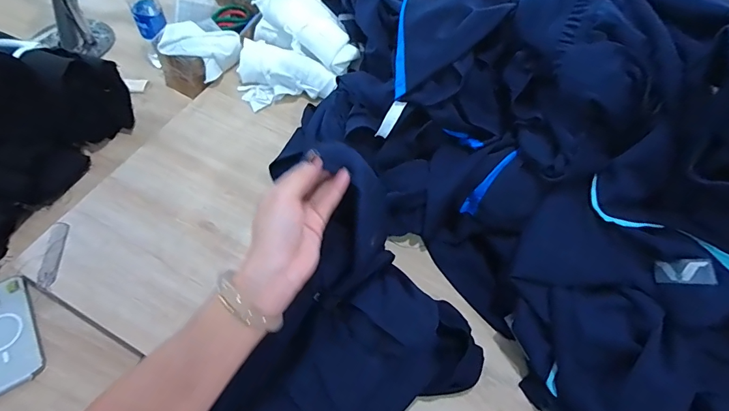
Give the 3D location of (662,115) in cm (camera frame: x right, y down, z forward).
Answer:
(30.0, -9.1, 42.0)

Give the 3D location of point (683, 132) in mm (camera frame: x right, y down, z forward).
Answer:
(309, -71, 406)

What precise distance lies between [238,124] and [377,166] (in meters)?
0.297

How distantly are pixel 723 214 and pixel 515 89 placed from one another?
250 mm

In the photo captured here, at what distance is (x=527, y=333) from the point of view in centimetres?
49.6

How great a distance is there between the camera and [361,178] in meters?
0.410

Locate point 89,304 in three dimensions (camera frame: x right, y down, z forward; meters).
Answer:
(-0.377, 0.135, 0.519)

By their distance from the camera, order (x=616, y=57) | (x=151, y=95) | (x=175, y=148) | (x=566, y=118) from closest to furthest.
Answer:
1. (x=616, y=57)
2. (x=566, y=118)
3. (x=175, y=148)
4. (x=151, y=95)

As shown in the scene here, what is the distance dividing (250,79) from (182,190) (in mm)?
262

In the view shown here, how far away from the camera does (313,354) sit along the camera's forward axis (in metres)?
0.477

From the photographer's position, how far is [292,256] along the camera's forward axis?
0.335 meters

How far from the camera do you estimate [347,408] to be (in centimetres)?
44.2

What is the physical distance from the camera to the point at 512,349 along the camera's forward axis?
549 mm

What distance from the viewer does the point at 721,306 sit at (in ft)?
1.397

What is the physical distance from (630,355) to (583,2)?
0.385 meters

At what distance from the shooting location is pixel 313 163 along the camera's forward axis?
1.229 feet

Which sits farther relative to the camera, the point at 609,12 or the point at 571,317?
the point at 571,317

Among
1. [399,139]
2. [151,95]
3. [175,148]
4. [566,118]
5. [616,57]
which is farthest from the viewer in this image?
[151,95]

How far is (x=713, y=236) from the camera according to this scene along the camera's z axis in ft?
1.411

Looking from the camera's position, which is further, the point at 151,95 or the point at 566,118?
the point at 151,95

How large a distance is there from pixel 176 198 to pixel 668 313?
672mm

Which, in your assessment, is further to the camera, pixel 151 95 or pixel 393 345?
pixel 151 95

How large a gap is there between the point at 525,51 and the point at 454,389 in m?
0.424
